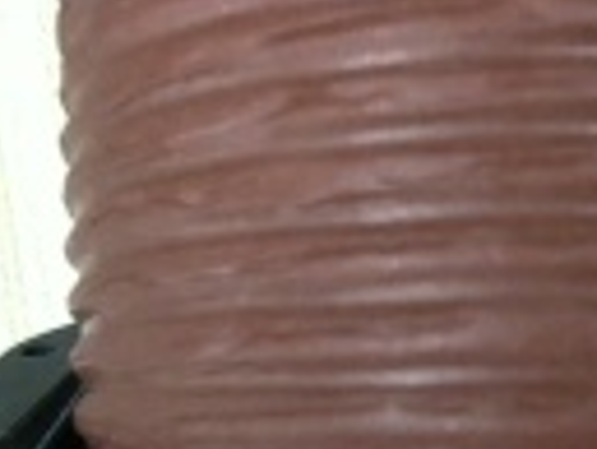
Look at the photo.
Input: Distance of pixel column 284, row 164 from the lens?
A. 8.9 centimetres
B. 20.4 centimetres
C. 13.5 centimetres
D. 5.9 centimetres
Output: D.
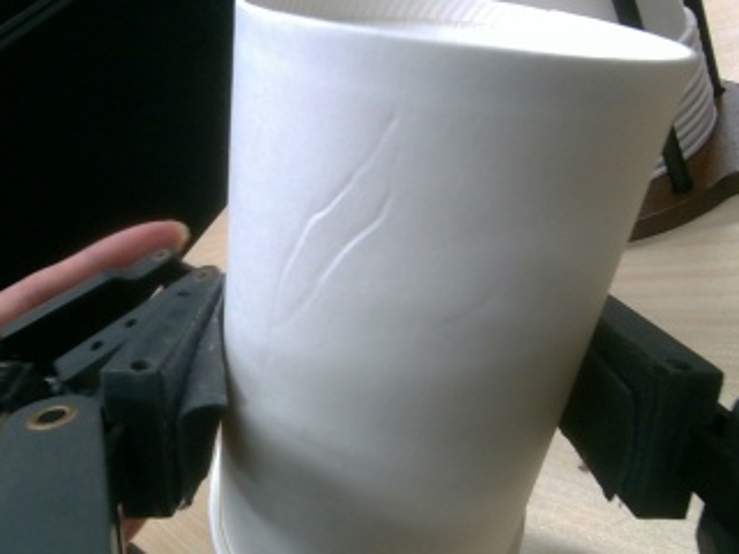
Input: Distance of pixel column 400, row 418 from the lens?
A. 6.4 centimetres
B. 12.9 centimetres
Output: A.
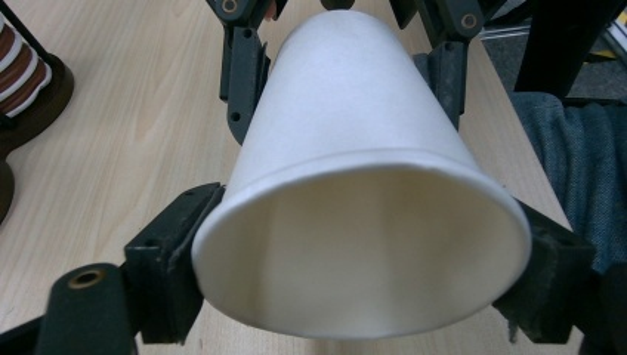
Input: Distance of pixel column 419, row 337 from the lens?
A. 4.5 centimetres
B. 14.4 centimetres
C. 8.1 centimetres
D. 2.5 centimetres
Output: B.
